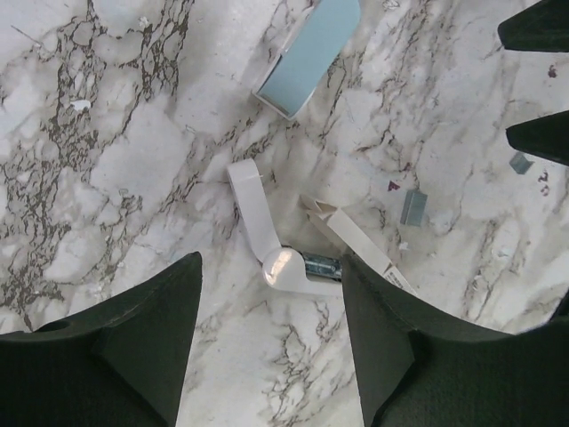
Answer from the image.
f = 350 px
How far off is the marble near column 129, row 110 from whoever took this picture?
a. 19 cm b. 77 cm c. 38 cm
a
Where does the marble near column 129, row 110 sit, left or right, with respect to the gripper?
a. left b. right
a
